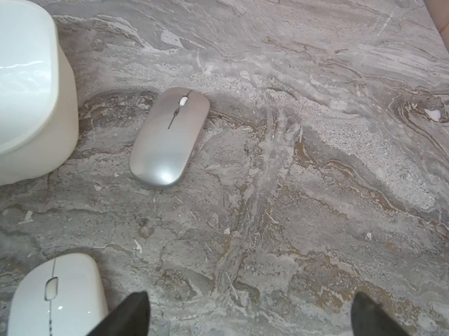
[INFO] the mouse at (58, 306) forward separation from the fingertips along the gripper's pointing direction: 0.054 m
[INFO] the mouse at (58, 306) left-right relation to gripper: left
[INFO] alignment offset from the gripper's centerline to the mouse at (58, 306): left: 0.139 m, then down: 0.078 m
